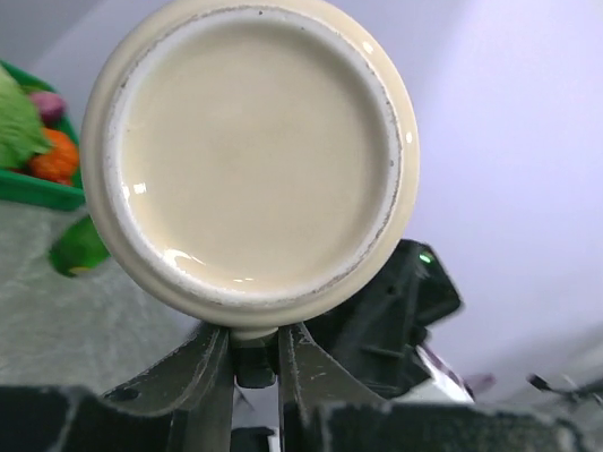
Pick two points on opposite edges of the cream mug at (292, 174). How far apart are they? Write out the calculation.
True size ≈ 7.9 cm
Edges: (97, 82), (404, 227)
Apparent size = √((404 - 97)² + (227 - 82)²) = 340 px
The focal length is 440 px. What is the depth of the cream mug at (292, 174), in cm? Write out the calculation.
Depth = focal length · true size / apparent size = 440 · 7.9 / 340 = 10.2 cm
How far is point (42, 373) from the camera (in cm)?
52.6
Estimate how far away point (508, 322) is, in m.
0.815
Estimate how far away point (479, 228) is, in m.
0.786
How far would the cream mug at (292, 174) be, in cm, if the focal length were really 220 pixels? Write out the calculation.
Depth = focal length · true size / apparent size = 220 · 7.9 / 340 = 5.1 cm
